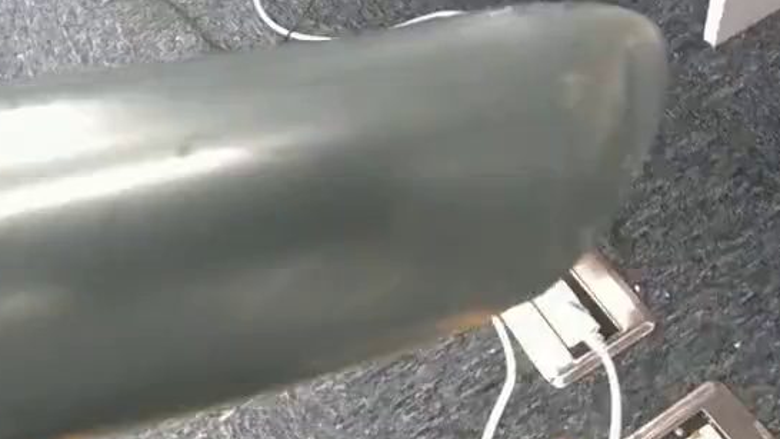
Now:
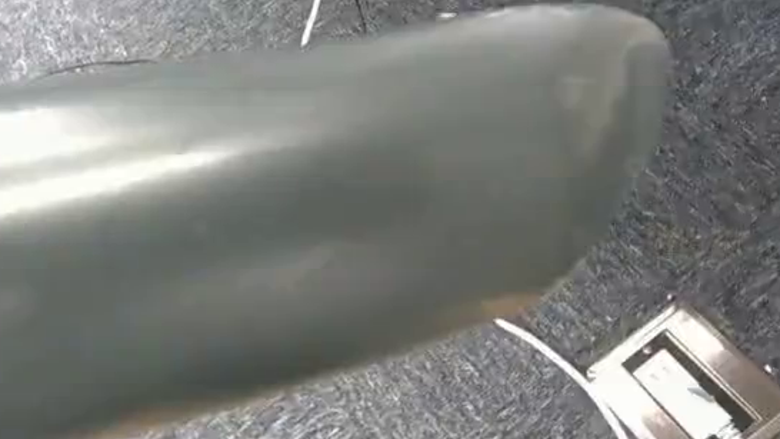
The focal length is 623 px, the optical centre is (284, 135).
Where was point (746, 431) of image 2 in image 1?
[609, 338]
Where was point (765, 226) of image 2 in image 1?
[656, 167]
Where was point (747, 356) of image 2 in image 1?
[623, 279]
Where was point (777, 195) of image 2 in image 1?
[672, 140]
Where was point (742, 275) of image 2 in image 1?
[630, 208]
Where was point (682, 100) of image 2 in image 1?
hidden
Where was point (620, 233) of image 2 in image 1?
hidden
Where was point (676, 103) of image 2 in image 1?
hidden
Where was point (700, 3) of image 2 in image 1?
out of view
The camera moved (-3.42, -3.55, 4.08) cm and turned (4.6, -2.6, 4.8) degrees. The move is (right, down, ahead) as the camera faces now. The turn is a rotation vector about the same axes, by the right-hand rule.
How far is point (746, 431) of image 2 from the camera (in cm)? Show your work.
Same point in image 1: (609, 338)
Lens distortion: small
Without the rotation = (609, 338) rotated by (-4.6, 2.6, -4.8) degrees = (675, 370)
Disparity in x = 675 − 746 = -71 px
Pixels from centre = 675 − 284 = 391 px
Depth = (focal length × move right − pixels from centre × move ahead) / disparity = (623 × (-3.42) − 391 × 4.08) / (-71) = (-2130.66 − 1595.28) / (-71) = -3725.94 / (-71) = 52.5 cm
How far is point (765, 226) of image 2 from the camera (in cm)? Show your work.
Same point in image 1: (656, 167)
Lens distortion: small
Without the rotation = (656, 167) rotated by (-4.6, 2.6, -4.8) degrees = (701, 185)
Disparity in x = 701 − 765 = -64 px
Pixels from centre = 701 − 284 = 417 px
Depth = (focal length × move right − pixels from centre × move ahead) / disparity = (623 × (-3.42) − 417 × 4.08) / (-64) = (-2130.66 − 1701.36) / (-64) = -3832.02 / (-64) = 59.9 cm
